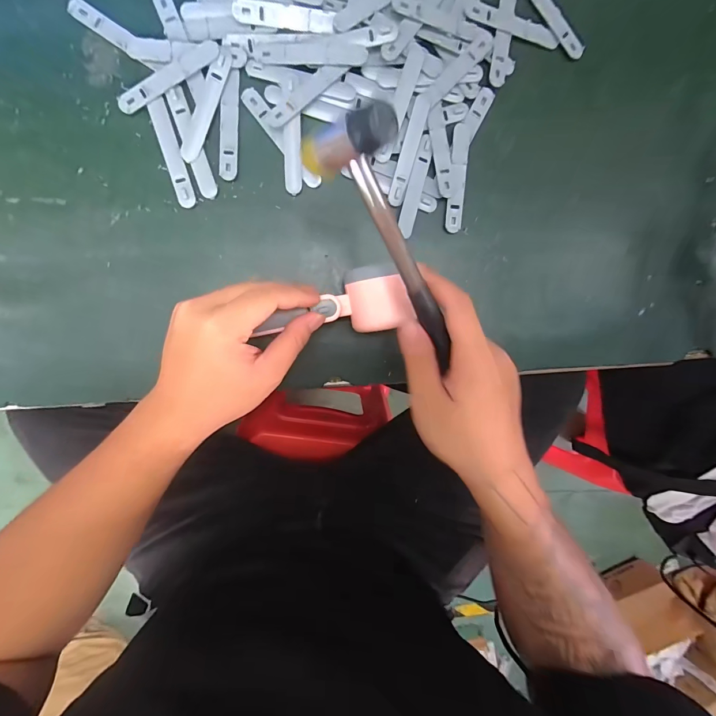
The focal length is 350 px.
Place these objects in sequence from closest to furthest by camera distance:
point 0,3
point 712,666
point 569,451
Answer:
point 0,3 → point 569,451 → point 712,666

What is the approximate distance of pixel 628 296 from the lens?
36.4cm

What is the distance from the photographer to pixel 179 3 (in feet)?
0.962

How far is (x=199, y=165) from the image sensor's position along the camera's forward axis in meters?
0.311

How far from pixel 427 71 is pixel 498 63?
6.8 cm

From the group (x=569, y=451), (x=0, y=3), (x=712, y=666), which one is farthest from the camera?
(x=712, y=666)

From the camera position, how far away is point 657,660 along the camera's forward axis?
1141mm

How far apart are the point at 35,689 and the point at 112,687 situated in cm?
8.6

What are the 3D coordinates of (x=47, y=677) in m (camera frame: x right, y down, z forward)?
(-0.238, 0.244, 0.271)

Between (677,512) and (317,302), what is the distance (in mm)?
666

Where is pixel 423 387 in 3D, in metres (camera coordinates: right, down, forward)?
(0.048, 0.021, 0.258)

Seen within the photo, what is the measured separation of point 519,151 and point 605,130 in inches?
3.47

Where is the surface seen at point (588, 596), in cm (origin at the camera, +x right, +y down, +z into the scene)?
(17.5, 18.1, 26.9)

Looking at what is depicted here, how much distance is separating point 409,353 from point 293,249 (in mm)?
153

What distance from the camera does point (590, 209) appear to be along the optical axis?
0.358 meters

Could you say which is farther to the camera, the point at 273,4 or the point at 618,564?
the point at 618,564

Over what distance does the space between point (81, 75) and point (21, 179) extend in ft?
0.335

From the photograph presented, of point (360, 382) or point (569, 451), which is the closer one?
point (360, 382)

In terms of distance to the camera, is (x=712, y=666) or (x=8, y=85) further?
(x=712, y=666)

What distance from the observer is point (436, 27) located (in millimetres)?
307

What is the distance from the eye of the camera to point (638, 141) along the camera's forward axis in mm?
347

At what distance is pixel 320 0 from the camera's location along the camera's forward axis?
11.73 inches

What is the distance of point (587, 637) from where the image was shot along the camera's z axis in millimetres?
268
